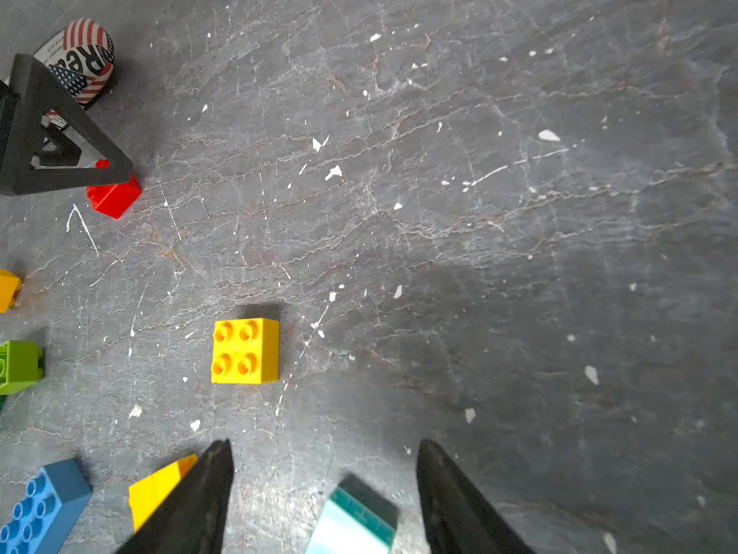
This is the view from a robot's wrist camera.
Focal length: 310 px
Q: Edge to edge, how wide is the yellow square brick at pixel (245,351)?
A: 3.6 centimetres, roughly.
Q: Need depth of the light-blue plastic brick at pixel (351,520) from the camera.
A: The light-blue plastic brick at pixel (351,520) sits about 13.7 centimetres away.
